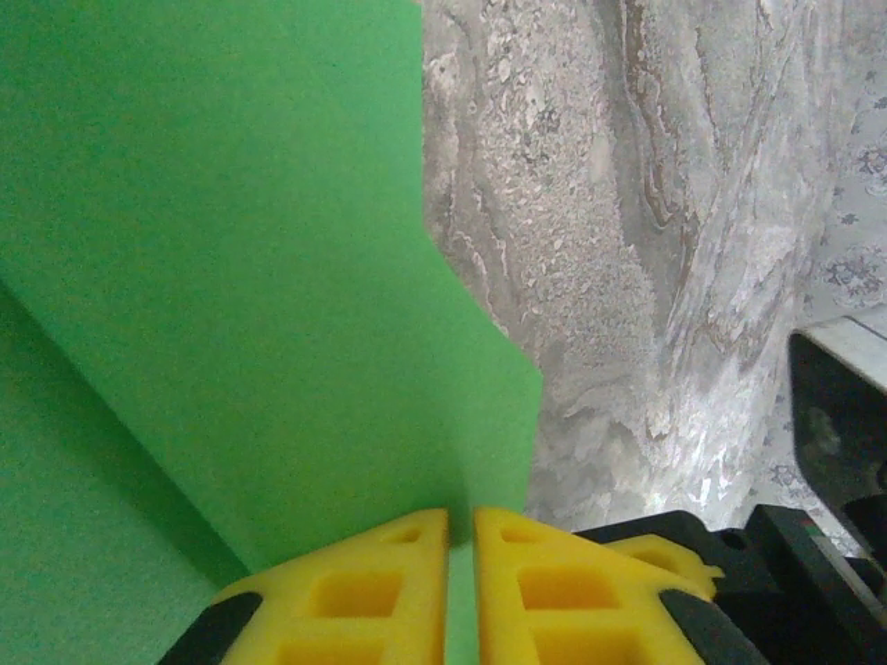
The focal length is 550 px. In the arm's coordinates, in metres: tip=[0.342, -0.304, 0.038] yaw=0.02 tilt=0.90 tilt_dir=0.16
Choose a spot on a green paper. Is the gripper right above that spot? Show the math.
Green paper: pixel (214, 238)
Going straight down, the gripper lands at: (373, 491)
Gap right in the picture ≈ -0.029 m
Gap up in the picture ≈ 0.055 m
Picture right, in the arm's axes = (cos(yaw), sin(yaw)) = (cos(0.02), sin(0.02)) = (1.000, 0.020)
Picture up, in the arm's axes = (-sin(yaw), cos(yaw)) = (-0.020, 1.000)
Move = gap right · picture right + gap up · picture up = -0.029 · (1.000, 0.020) + 0.055 · (-0.020, 1.000) = (-0.030, 0.054) m
New position = tip + move = (0.342, -0.304) + (-0.030, 0.054) = (0.312, -0.250) m
Distance to move = √((-0.030)² + 0.054²) = 0.062 m
Lined up (within 0.02 m)? 0.062 ≥ 0.02, so no
